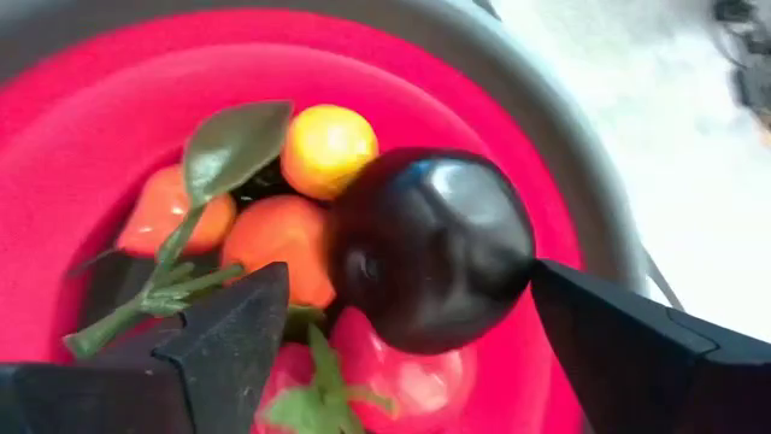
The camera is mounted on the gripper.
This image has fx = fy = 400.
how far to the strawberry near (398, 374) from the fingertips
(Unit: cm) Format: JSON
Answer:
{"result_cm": 3.3}
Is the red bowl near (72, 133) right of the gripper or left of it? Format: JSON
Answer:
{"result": "left"}
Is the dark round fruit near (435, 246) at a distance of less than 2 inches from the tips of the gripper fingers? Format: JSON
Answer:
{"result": true}
